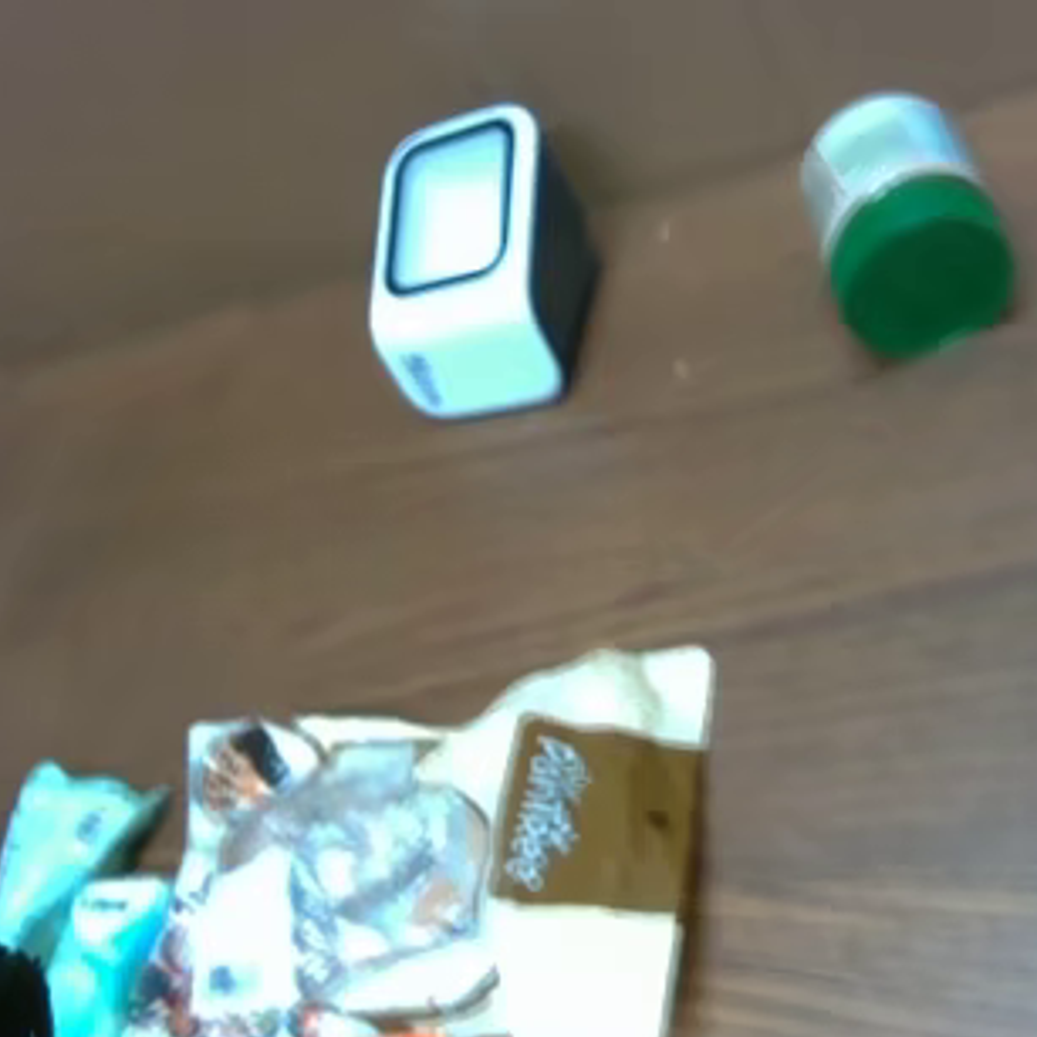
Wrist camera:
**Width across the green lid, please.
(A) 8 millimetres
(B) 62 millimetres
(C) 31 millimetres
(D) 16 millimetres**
(B) 62 millimetres

